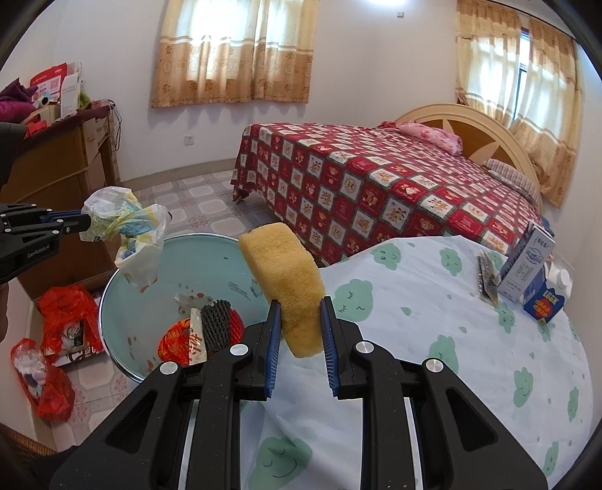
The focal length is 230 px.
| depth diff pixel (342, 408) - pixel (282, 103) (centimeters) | -189.5 |
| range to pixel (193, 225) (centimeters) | 134.4 |
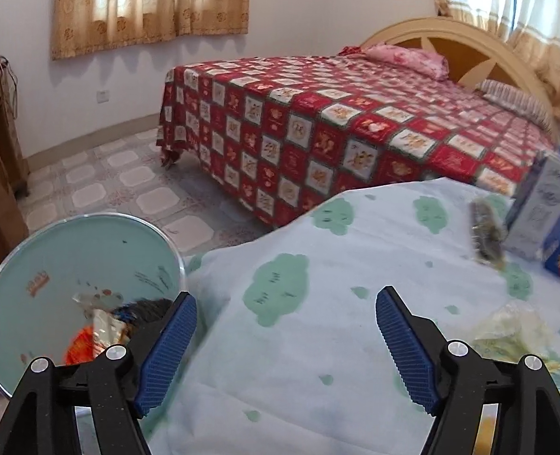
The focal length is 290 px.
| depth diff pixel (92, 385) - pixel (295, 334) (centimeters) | -12.8 |
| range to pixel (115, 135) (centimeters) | 181.9 |
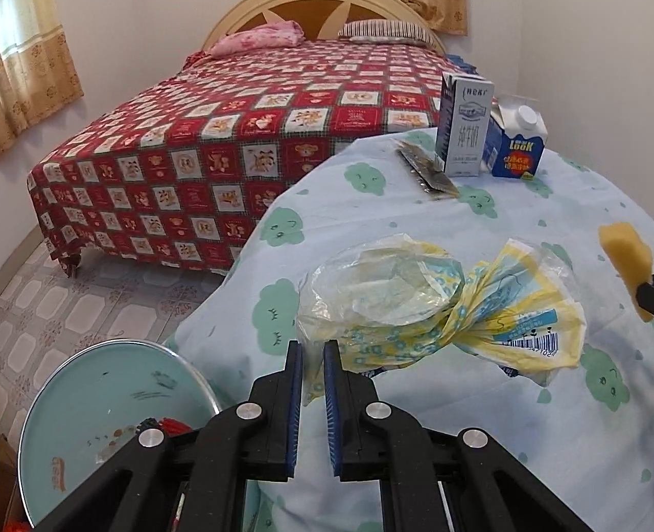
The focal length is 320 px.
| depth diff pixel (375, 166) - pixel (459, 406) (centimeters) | 19.8 |
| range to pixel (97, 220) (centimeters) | 86.6 |
